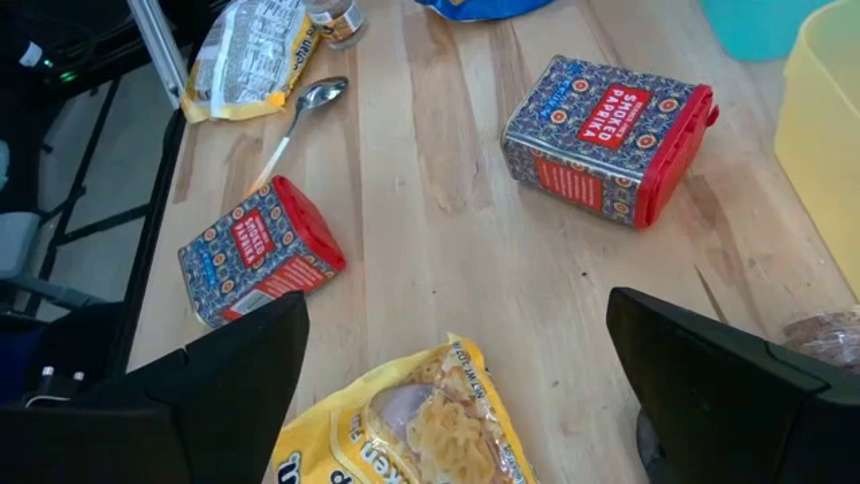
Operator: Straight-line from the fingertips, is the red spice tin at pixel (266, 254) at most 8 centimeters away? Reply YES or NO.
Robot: NO
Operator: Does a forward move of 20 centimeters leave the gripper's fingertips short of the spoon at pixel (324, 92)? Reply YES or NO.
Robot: YES
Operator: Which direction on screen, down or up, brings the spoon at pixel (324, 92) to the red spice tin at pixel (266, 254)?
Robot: down
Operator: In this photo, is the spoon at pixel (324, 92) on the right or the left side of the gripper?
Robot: left
